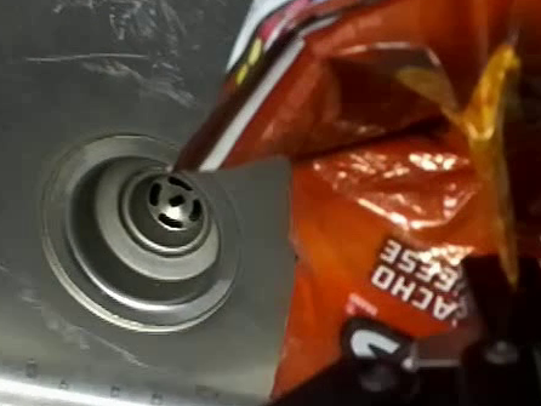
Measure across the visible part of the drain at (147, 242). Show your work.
Real size ≈ 11.6 cm
Opposite edges: (54, 171), (222, 299)
Size in the image = sqrt((222 - 54)^2 + (299 - 171)^2) = 211 px
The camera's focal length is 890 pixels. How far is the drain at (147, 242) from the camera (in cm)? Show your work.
Depth = focal length * real size / size in the image = 890 * 11.6 / 211 = 48.9 cm
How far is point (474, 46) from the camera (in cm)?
14.3
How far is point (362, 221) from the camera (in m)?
0.16
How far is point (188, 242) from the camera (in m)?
0.51
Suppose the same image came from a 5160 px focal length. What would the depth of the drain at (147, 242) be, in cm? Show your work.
Depth = focal length * real size / size in the image = 5160 * 11.6 / 211 = 283.7 cm
